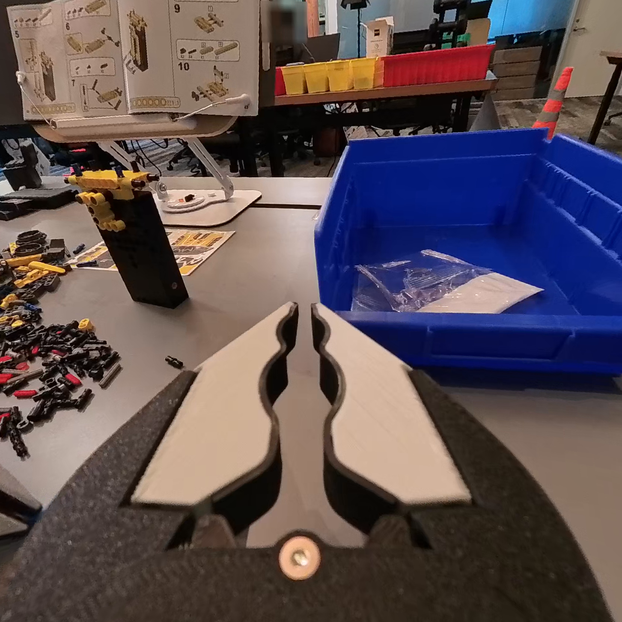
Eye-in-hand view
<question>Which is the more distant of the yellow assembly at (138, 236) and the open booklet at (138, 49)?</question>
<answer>the open booklet</answer>
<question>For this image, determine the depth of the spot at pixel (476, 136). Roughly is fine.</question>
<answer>400 mm</answer>
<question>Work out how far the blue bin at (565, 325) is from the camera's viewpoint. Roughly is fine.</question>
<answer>193 mm</answer>
